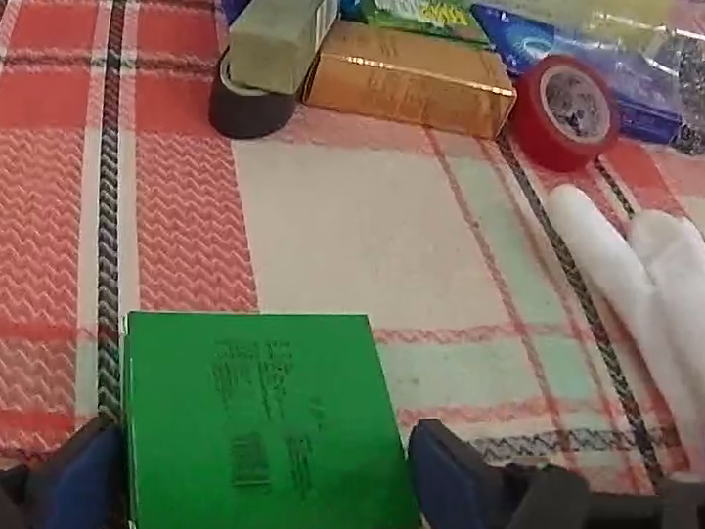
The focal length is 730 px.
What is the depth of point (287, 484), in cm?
13.7
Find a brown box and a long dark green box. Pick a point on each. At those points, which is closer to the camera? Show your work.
Brown box: at (383, 73), depth ≈ 26.8 cm
Long dark green box: at (264, 444), depth ≈ 14.2 cm
Depths: 14.2 < 26.8
Answer: long dark green box
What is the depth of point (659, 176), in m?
0.309
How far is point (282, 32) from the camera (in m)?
0.229
